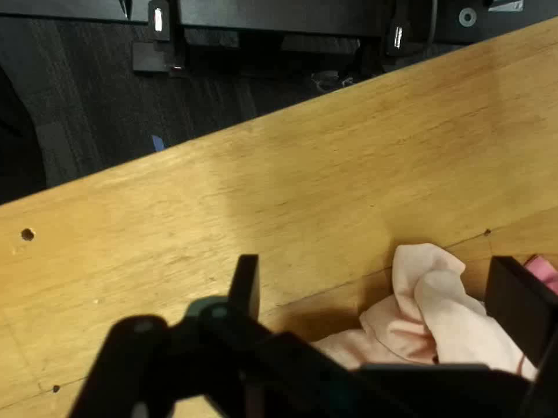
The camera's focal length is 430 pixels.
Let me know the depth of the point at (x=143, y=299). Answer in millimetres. 331 millimetres
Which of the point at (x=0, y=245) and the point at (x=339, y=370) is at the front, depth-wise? the point at (x=339, y=370)
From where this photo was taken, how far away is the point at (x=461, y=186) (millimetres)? 331 millimetres
